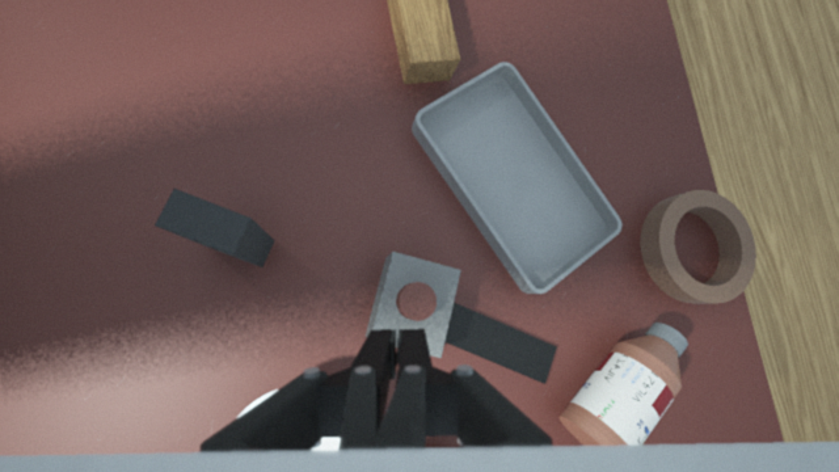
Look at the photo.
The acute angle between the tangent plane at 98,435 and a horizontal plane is 0 deg.
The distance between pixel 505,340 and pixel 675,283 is 0.17m.
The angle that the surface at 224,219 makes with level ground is 0 deg.
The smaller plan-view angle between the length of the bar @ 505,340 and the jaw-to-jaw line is 24 deg.
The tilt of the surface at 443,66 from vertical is 2 deg.
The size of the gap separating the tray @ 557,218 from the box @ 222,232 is 0.15m.
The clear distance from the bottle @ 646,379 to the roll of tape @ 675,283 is 0.04m.
